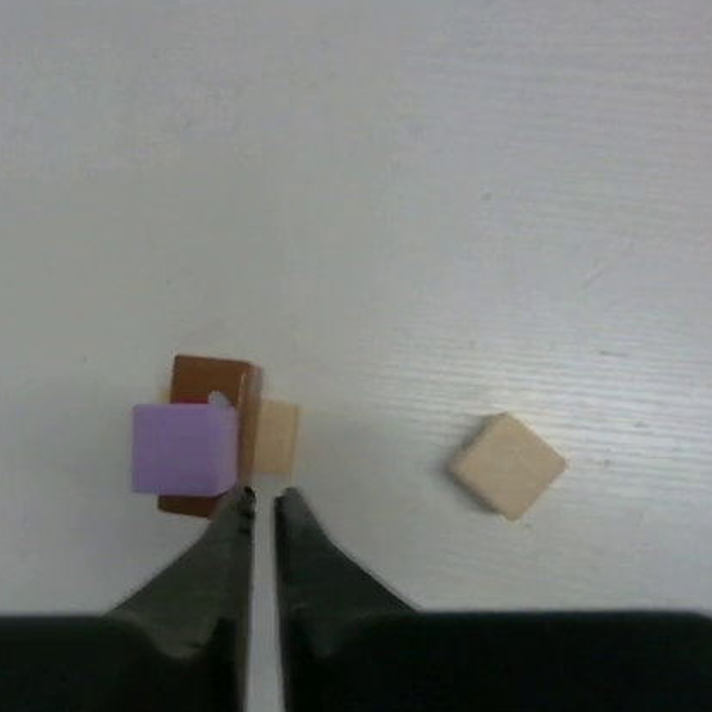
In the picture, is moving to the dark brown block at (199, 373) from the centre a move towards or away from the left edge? Towards.
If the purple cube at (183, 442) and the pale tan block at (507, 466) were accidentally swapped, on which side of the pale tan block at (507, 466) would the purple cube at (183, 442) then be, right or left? Right.
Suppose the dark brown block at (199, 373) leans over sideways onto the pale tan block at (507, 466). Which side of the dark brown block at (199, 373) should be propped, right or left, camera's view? Right.
